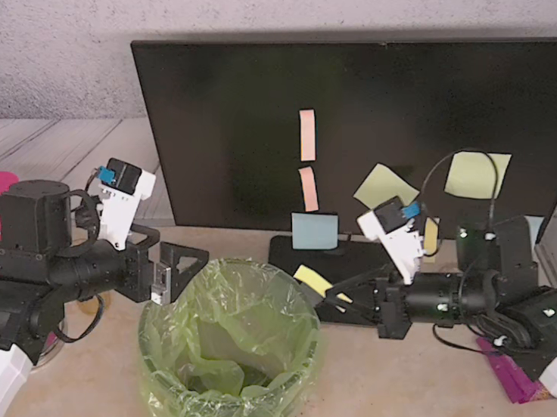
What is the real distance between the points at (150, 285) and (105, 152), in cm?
58.8
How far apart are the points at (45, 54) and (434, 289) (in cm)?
76.2
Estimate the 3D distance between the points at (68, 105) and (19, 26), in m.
0.159
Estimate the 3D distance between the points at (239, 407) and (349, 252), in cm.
54.8
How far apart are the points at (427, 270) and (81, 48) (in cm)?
76.9
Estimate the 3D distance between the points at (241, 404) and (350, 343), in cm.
42.5
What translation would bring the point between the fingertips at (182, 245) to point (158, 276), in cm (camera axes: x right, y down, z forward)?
-1.7, 3.7, -8.7
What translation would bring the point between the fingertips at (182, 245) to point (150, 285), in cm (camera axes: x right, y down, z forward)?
-2.7, 4.7, -8.1
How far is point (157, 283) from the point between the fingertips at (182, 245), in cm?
9.7
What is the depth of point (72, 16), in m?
0.935
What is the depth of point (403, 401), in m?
0.962
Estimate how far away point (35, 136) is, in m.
1.109
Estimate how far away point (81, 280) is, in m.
0.581
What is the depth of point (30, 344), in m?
0.494
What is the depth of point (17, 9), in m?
0.921
